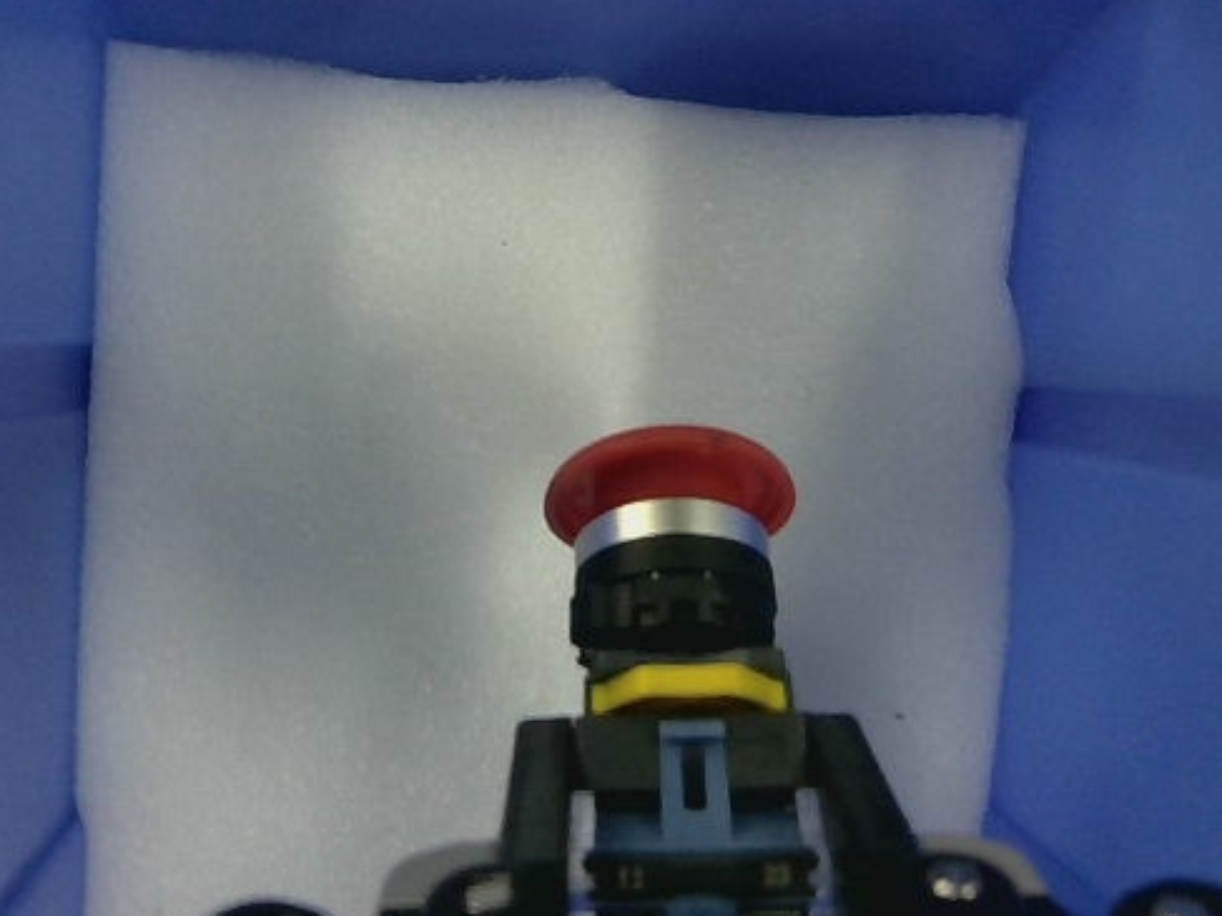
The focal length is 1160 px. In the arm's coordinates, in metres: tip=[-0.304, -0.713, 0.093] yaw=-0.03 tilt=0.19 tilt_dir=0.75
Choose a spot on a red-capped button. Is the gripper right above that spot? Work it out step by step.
Red-capped button: at (658, 460)
Going straight down, the gripper lands at: (688, 794)
Error right in the image ≈ -0.002 m
Error up in the image ≈ 0.046 m
Image right, in the arm's axes = (cos(yaw), sin(yaw)) = (cos(-0.03), sin(-0.03)) = (1.000, -0.030)
Image up, in the arm's axes = (-sin(yaw), cos(yaw)) = (0.030, 1.000)
Move = error right × image right + error up × image up = -0.002 × (1.000, -0.030) + 0.046 × (0.030, 1.000) = (-0.001, 0.046) m
Target = tip + move = (-0.304, -0.713) + (-0.001, 0.046) = (-0.305, -0.667) m
Distance to move = √((-0.001)² + 0.046²) = 0.046 m
Lined up (within 0.02 m)? 0.046 ≥ 0.02, so no
